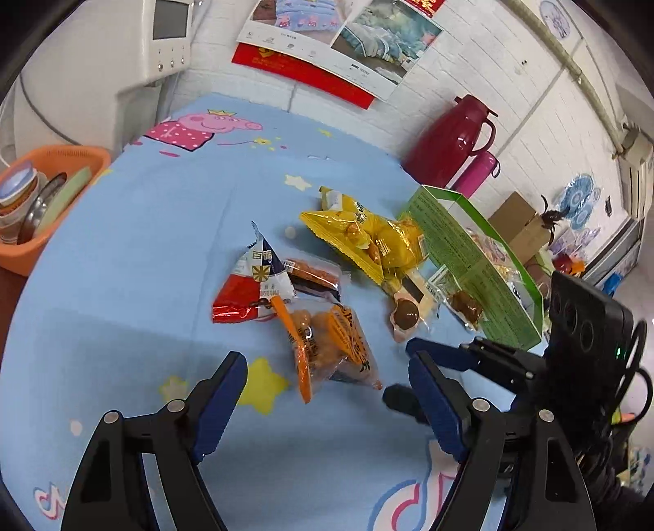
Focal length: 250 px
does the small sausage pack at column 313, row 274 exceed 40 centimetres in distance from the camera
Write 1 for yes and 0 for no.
0
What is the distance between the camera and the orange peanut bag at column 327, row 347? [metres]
0.142 metres.
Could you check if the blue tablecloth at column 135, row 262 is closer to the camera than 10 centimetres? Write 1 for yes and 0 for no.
0
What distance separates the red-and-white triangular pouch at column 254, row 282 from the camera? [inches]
6.0 inches.
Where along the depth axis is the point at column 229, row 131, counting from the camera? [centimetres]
32.9 centimetres.
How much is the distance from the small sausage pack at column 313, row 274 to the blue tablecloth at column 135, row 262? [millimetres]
142 millimetres.
